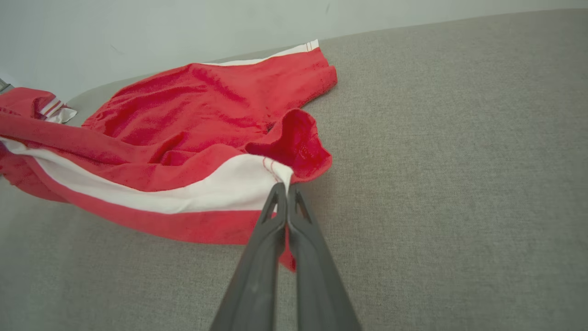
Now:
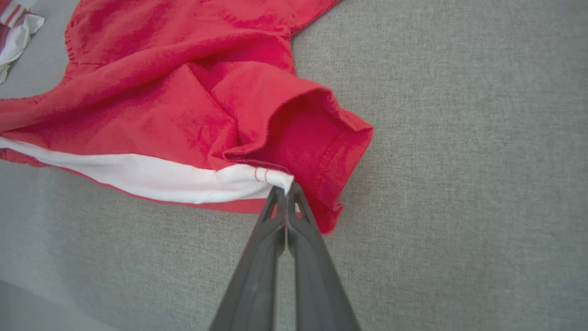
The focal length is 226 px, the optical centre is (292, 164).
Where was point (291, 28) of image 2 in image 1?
[266, 125]
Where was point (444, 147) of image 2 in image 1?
[384, 211]
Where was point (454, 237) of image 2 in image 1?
[401, 293]
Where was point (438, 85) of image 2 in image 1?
[376, 163]
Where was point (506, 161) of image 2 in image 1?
[436, 221]
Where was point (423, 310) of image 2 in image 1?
out of view
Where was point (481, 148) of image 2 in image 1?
[414, 210]
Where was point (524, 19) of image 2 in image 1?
[439, 113]
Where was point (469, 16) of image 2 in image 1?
[397, 113]
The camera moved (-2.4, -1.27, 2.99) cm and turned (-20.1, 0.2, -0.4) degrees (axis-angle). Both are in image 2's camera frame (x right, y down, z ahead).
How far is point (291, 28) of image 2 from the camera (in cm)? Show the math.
In image 1: (266, 125)
Lens distortion: small
Without the rotation = (266, 125) rotated by (20.1, -0.2, 0.4) degrees = (262, 34)
Parallax in x = 262 - 291 = -29 px
Pixels from centre = 262 - 292 = -30 px
Depth = (focal length · move right - pixels from centre · move ahead) / parallax = (226 · (-2.4) - (-30) · 2.99) / (-29) = (-542.4 - (-89.7)) / (-29) = -452.7 / (-29) = 15.6 cm
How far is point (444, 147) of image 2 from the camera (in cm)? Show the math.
In image 1: (384, 211)
Lens distortion: small
Without the rotation = (384, 211) rotated by (20.1, -0.2, 0.4) degrees = (382, 131)
Parallax in x = 382 - 444 = -62 px
Pixels from centre = 382 - 292 = 90 px
Depth = (focal length · move right - pixels from centre · move ahead) / parallax = (226 · (-2.4) - 90 · 2.99) / (-62) = (-542.4 - 269.1) / (-62) = -811.5 / (-62) = 13.1 cm
